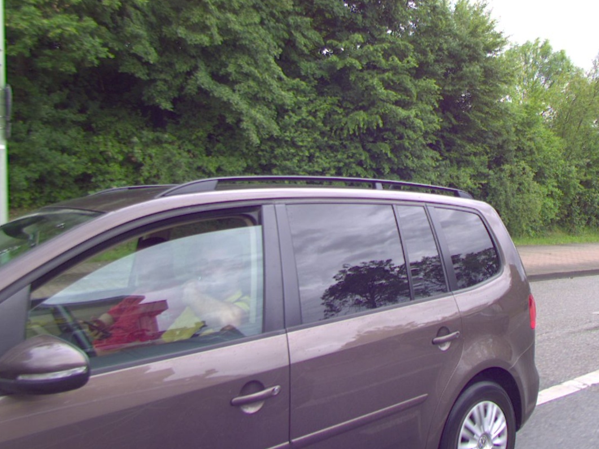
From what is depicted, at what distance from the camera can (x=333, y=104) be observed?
17.2m

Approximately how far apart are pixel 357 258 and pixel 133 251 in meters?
1.79

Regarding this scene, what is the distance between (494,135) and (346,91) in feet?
26.4

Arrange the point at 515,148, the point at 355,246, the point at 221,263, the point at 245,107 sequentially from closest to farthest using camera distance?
the point at 221,263 → the point at 355,246 → the point at 245,107 → the point at 515,148

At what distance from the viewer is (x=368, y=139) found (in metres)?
18.1

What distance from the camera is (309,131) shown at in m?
17.1

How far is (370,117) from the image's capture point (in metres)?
16.9

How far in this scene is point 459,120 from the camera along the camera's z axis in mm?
20300

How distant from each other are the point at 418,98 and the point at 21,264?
16514 mm

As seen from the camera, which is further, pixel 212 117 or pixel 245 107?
pixel 212 117

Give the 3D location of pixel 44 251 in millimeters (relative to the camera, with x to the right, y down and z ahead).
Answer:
(-1291, 131, 3095)

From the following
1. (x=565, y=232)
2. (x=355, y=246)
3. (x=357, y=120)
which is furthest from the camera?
(x=565, y=232)

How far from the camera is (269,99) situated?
17.1m

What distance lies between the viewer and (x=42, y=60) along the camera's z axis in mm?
11903

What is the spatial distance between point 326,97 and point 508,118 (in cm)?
927

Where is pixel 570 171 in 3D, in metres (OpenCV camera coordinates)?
(12.33, -2.30, 24.12)

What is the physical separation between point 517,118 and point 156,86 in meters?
15.9

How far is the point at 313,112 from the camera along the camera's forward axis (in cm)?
1733

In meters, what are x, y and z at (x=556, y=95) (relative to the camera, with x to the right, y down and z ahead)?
(11.94, -5.77, 24.62)

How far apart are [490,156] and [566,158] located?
218 inches

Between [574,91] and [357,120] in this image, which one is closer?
[357,120]

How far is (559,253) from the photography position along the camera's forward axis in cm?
1638

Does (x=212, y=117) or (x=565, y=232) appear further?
(x=565, y=232)
